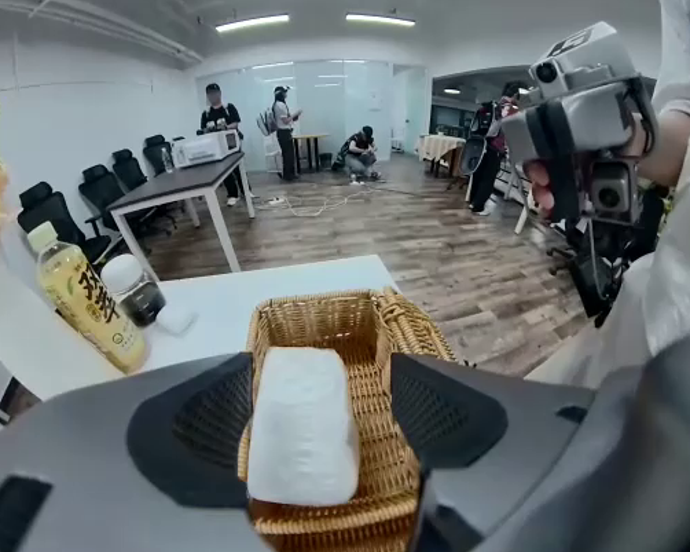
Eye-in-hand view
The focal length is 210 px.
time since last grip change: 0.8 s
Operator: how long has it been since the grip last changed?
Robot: it's been 0.8 seconds since the last grip change.
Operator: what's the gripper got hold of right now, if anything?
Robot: a white, soft-looking block
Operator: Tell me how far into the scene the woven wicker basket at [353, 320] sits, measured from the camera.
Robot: approximately 23.6 centimeters
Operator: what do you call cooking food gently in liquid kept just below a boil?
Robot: simmering
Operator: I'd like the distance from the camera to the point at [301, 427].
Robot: approximately 10.6 centimeters
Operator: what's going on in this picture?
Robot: a gripper holds a soft-looking white block over a wicker basket on a white table, with several people standing or crouching in the room behind.
